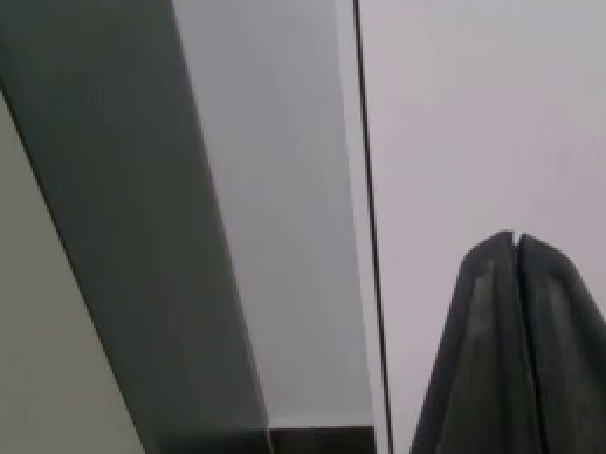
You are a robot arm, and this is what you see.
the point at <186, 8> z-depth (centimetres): 71
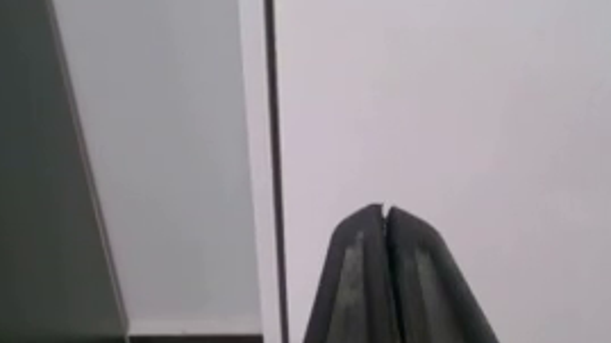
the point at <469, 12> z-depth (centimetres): 28
